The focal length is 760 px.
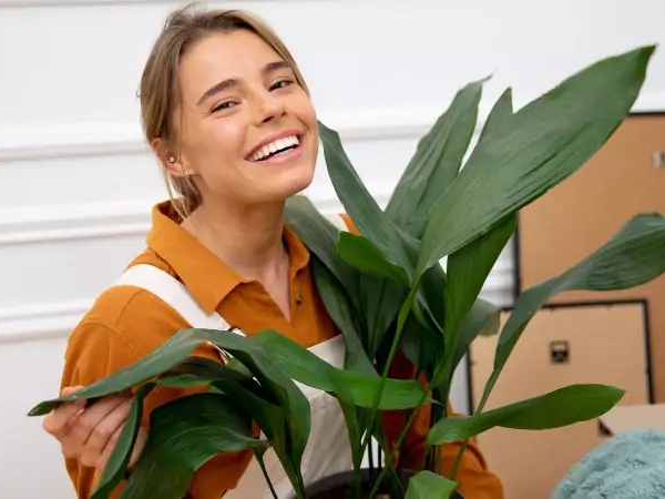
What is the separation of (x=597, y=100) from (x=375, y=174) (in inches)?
34.7

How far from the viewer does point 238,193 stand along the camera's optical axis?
82cm

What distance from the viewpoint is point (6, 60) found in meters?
1.21

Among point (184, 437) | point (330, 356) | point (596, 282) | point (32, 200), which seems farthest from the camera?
point (32, 200)

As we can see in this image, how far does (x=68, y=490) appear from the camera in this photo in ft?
4.37

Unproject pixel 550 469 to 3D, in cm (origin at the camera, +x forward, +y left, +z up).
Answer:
(132, -38, -38)

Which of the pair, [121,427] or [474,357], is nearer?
[121,427]

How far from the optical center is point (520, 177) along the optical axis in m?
0.54

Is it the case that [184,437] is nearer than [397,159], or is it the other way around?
[184,437]

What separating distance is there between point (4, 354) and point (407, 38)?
0.90 m

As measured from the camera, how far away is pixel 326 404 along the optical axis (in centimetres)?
88

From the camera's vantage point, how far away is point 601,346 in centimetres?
136

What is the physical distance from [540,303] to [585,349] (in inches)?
30.5

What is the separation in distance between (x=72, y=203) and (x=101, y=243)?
0.27 ft

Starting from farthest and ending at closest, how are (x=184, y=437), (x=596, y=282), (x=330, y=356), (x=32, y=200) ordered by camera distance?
(x=32, y=200) > (x=330, y=356) > (x=596, y=282) > (x=184, y=437)

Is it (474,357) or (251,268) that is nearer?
(251,268)

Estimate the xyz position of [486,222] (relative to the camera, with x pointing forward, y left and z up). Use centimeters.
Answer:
(54, -11, 2)

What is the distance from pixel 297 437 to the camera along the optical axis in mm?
565

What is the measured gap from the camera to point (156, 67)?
852 millimetres

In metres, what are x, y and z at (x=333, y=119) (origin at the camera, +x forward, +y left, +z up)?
(1.35, 0.00, 0.23)

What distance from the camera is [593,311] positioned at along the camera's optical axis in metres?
1.36

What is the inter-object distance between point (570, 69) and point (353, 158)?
451 mm

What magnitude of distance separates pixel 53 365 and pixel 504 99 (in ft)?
3.16
